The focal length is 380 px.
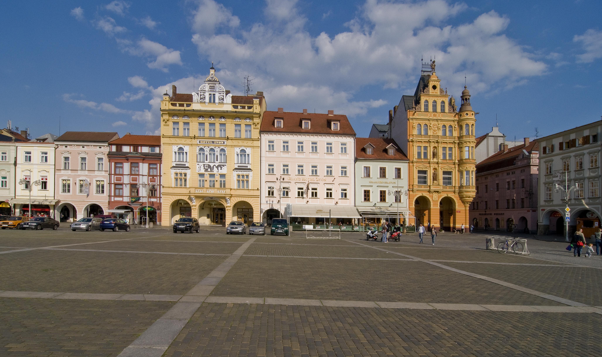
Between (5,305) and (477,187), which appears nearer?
(5,305)

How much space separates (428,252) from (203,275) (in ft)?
50.9

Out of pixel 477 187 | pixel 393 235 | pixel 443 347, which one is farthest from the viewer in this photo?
pixel 477 187

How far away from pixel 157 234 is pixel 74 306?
2886cm

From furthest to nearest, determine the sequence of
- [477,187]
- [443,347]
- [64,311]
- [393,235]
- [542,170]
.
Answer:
[477,187] > [542,170] > [393,235] > [64,311] > [443,347]

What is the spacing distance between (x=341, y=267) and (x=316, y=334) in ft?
27.6

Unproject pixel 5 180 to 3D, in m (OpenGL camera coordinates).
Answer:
(-43.17, -0.29, -55.74)

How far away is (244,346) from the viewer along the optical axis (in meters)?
5.86

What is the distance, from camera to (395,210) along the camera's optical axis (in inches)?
2131

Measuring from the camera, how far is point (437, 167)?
185ft

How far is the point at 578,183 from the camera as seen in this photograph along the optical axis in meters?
46.8

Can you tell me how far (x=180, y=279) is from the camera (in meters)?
11.1

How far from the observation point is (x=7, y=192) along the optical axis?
5533 cm

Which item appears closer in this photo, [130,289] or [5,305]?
[5,305]

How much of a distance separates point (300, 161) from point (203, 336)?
158 feet

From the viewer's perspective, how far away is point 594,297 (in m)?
10.8

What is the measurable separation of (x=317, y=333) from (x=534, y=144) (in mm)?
67385

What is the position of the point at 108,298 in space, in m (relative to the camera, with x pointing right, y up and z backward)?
(-4.34, -2.71, -8.61)

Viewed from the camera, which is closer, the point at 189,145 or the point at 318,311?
the point at 318,311

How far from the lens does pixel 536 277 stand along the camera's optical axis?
46.4 ft

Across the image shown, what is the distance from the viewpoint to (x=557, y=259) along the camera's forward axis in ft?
71.8

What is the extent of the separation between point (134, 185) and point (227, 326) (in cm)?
5321

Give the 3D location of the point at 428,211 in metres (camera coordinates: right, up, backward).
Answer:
(19.04, -4.87, -56.95)
